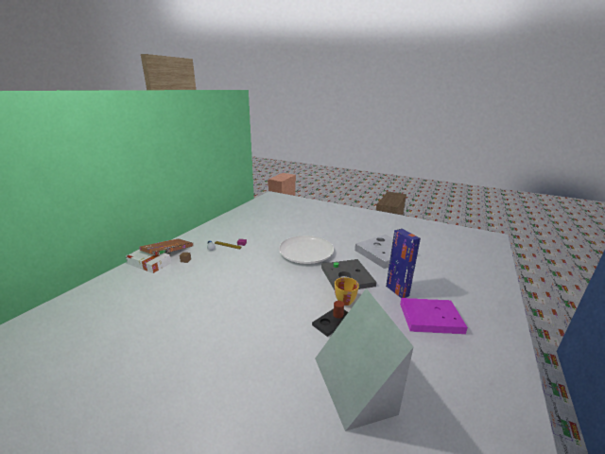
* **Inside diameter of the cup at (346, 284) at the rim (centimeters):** 5.1
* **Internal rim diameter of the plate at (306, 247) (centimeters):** 15.9
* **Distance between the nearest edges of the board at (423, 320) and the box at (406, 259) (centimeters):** 1.8
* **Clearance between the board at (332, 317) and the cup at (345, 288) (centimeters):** 1.2
